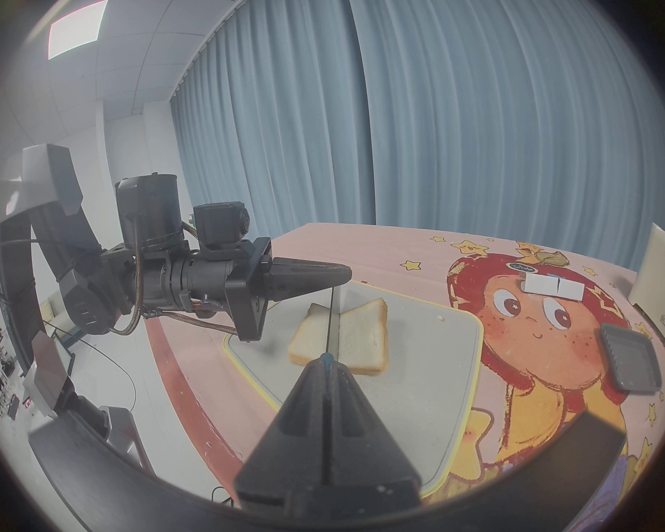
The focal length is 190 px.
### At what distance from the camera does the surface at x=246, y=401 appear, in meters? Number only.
0.136

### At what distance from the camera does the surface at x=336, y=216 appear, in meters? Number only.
1.210

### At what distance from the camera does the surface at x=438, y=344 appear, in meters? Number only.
0.164

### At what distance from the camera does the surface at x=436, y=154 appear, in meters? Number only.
0.782

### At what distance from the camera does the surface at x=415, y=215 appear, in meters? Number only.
0.922

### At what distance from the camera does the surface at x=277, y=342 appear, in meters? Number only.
0.197

